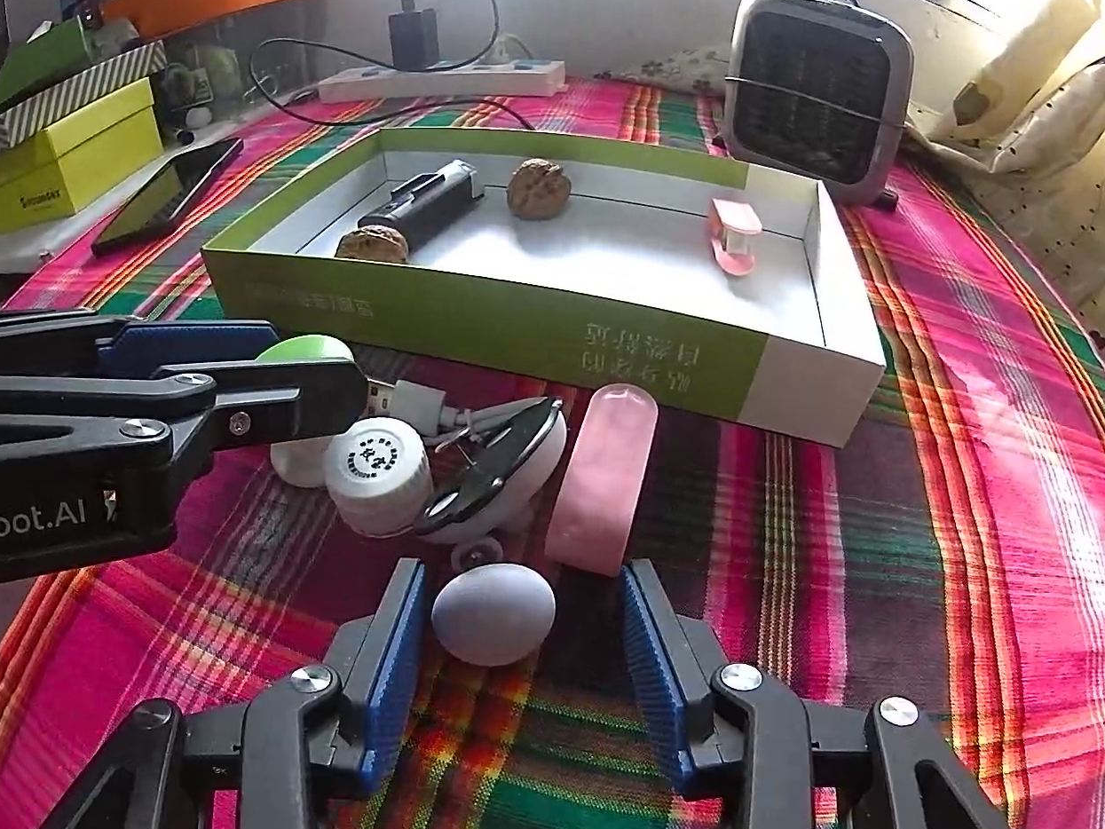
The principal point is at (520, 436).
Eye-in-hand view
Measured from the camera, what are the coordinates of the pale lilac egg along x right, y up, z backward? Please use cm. -0.5, -3.4, -10.3
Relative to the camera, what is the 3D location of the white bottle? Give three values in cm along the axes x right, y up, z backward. -3.2, -1.0, -12.8
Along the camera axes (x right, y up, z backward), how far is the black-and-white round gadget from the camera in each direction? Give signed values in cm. -0.3, -0.6, -11.6
